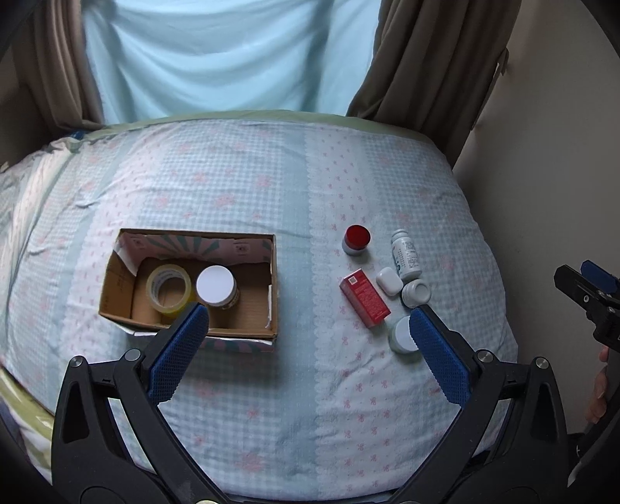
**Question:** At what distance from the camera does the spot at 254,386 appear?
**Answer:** 34.1 cm

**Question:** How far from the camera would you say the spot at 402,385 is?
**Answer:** 35.7 cm

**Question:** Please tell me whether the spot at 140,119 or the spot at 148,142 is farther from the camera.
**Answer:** the spot at 140,119

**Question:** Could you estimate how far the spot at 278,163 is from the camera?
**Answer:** 61.1 cm

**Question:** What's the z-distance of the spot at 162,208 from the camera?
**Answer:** 49.9 cm

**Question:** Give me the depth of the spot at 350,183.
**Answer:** 60.1 cm

